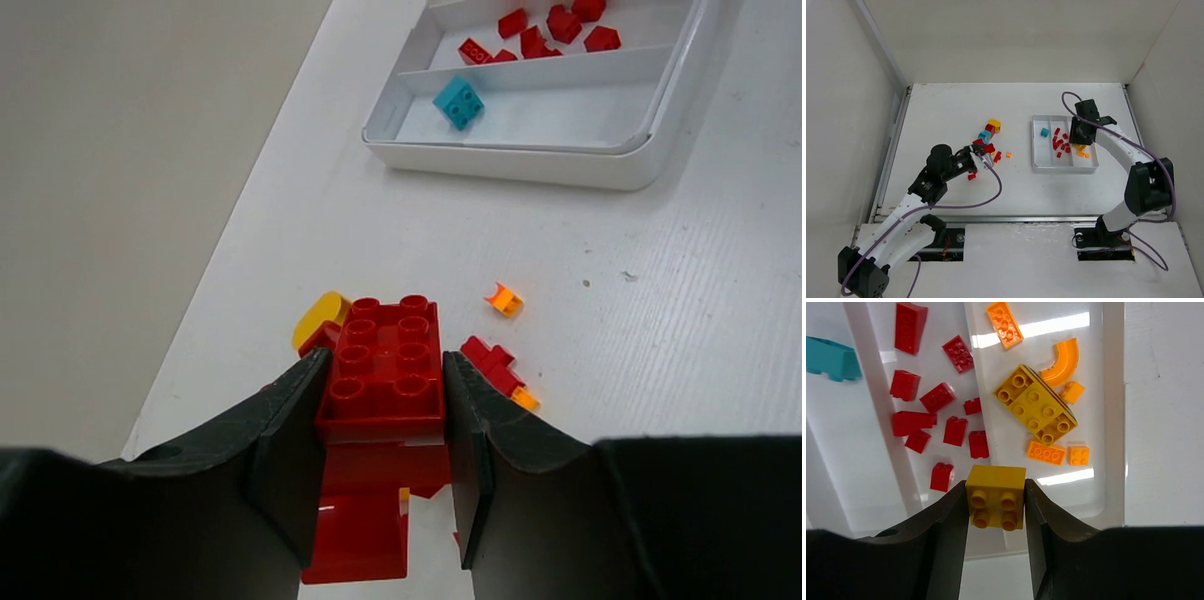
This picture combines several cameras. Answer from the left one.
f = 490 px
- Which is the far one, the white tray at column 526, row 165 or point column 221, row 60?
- Of the pair the white tray at column 526, row 165 and point column 221, row 60, the one farther out is point column 221, row 60.
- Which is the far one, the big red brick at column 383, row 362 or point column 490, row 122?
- Of the pair the big red brick at column 383, row 362 and point column 490, row 122, the one farther out is point column 490, row 122.
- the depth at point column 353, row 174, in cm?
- The distance from the camera to point column 353, row 174 is 52.6 centimeters.
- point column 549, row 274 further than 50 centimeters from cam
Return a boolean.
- False
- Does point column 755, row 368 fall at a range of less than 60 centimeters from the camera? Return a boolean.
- True
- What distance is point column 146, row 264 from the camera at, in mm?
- From the lens, point column 146, row 264 is about 577 millimeters away.
